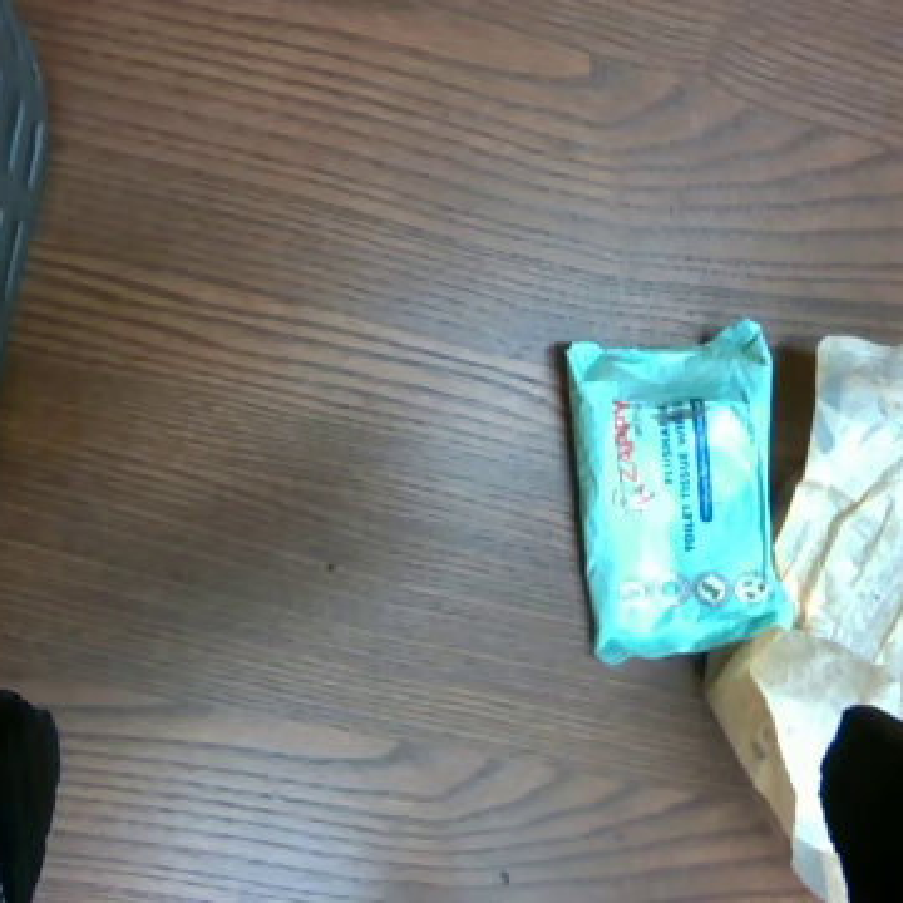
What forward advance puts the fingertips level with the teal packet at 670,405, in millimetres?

212 mm.

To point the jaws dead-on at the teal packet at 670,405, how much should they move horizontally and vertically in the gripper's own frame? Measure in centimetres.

8.9 cm right, then 4.6 cm down.

